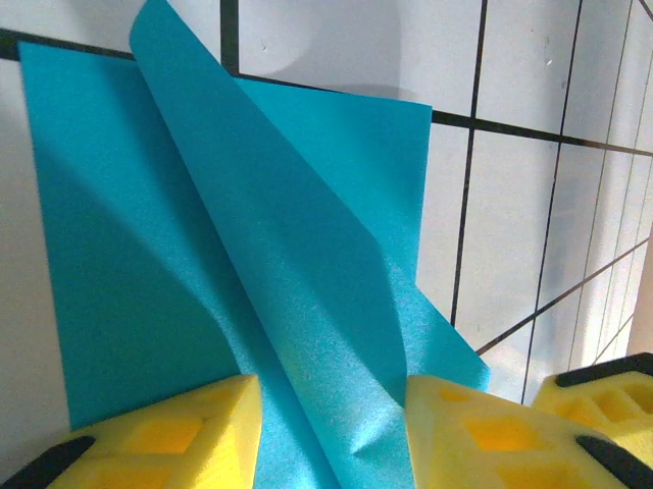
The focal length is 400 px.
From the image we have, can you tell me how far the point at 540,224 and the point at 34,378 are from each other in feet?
0.734

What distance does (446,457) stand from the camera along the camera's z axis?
65mm

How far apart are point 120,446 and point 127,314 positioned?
2.2cm

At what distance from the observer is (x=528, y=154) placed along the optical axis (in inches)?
7.32

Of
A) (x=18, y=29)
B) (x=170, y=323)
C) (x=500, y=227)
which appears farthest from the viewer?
(x=500, y=227)

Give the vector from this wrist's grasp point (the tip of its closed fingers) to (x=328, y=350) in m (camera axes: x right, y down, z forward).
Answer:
(-0.001, -0.011, -0.004)

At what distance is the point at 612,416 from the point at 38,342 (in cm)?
15.2

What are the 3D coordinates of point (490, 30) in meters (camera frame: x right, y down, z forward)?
(0.059, -0.078, 0.143)

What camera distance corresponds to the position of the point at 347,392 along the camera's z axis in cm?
9.5

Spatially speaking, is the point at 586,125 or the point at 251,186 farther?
the point at 586,125

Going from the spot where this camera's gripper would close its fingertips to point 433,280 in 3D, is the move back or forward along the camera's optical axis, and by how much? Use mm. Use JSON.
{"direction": "forward", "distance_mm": 52}

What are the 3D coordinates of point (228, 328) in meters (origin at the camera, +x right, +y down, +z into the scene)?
(-0.020, 0.017, 0.085)

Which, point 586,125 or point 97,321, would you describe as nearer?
point 97,321

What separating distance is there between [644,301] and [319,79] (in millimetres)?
665

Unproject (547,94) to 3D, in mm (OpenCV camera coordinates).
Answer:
(106, -73, 191)

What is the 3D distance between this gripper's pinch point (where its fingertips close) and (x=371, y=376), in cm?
1.0

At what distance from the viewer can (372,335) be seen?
0.093 meters

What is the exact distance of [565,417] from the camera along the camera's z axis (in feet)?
0.418

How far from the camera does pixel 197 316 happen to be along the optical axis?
80 millimetres

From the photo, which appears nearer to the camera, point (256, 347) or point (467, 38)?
point (256, 347)

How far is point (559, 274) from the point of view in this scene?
0.842 ft

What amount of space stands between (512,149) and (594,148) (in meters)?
0.133

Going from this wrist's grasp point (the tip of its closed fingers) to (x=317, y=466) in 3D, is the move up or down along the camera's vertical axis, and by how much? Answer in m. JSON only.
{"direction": "down", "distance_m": 0.025}

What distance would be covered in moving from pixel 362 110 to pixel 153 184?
0.056 meters

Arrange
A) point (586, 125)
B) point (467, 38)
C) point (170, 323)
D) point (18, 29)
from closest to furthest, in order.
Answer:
1. point (18, 29)
2. point (170, 323)
3. point (467, 38)
4. point (586, 125)

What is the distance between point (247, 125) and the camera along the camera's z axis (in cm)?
7.2

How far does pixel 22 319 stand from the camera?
61mm
